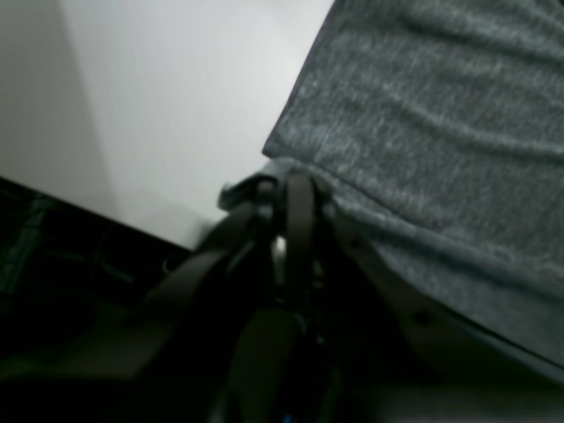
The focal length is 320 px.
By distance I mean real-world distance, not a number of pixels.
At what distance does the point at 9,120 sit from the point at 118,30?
81mm

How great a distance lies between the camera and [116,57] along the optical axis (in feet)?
0.617

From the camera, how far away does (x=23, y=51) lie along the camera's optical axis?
183mm

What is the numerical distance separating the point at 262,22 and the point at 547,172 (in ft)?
0.734

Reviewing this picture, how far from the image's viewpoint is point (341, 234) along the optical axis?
9.1 centimetres

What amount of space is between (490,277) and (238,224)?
0.189m

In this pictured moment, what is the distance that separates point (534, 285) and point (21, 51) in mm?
349

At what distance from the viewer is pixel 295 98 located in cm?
20.5

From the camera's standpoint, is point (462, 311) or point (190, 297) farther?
point (462, 311)

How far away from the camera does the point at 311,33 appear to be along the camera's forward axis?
206 mm

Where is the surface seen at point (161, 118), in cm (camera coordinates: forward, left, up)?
(19.2, 7.2, 5.5)

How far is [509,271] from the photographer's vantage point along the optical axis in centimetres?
20.7

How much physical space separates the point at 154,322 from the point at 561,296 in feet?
0.878

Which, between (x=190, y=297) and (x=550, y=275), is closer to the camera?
(x=190, y=297)

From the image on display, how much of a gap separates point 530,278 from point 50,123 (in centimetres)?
31.5

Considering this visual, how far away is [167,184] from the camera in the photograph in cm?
19.3

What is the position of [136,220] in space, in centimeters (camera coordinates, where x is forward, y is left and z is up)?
(19.1, 8.7, -0.5)

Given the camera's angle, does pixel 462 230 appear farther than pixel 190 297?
Yes

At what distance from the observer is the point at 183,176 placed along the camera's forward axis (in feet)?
0.638

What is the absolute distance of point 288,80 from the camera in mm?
204

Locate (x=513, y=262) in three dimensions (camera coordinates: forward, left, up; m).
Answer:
(0.215, -0.159, -0.035)
